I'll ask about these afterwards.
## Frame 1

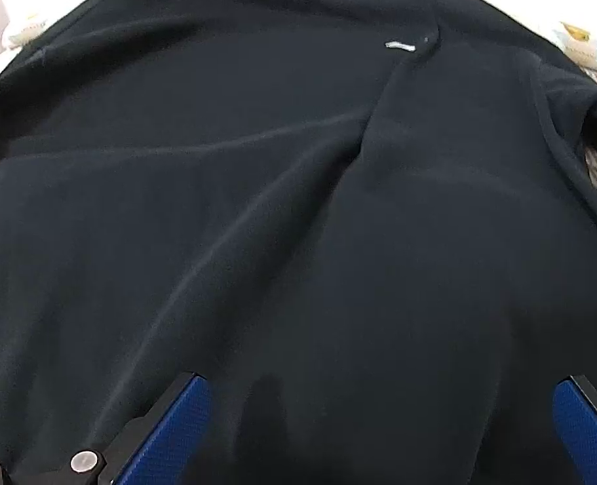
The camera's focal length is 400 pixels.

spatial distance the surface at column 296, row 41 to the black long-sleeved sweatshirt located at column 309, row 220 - 0.25 m
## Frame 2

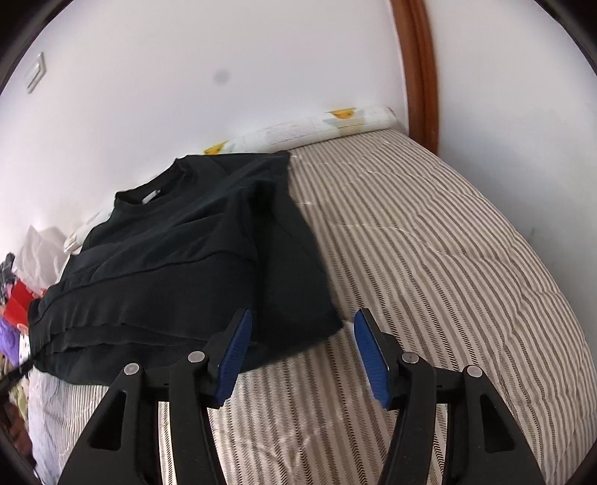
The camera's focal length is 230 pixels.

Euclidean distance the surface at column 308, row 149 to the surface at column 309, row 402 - 0.36 m
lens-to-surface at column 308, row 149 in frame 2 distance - 0.35 m
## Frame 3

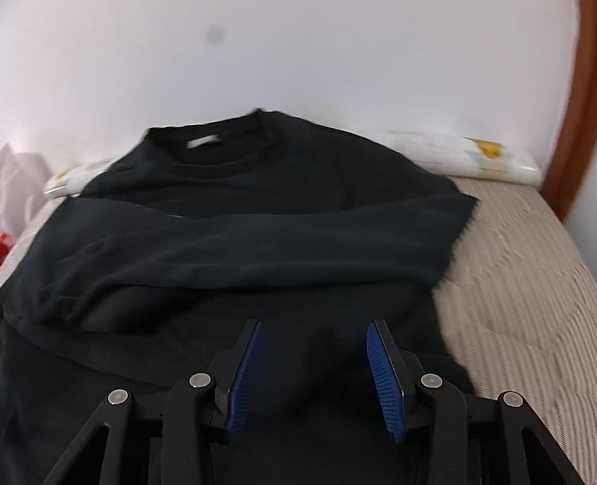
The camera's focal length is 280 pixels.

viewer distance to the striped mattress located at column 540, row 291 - 0.18 m
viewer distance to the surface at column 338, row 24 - 0.28 m
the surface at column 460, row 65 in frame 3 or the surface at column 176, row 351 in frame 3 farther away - The surface at column 460, row 65 in frame 3
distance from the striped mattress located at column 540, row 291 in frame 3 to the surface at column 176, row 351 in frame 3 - 0.30 m
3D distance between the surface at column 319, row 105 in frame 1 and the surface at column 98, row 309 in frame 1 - 0.21 m
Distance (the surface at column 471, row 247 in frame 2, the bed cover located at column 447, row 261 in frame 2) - 0.04 m
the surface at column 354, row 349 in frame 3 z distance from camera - 0.15 m
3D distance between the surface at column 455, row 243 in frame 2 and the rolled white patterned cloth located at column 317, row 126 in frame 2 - 0.31 m
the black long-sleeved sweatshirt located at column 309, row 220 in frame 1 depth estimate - 0.19 m
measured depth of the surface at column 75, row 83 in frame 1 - 0.31 m
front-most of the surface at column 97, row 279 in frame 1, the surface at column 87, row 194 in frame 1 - The surface at column 97, row 279 in frame 1
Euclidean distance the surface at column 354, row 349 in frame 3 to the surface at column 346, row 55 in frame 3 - 0.34 m
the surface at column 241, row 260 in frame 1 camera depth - 0.17 m
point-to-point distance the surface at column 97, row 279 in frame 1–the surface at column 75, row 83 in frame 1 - 0.23 m
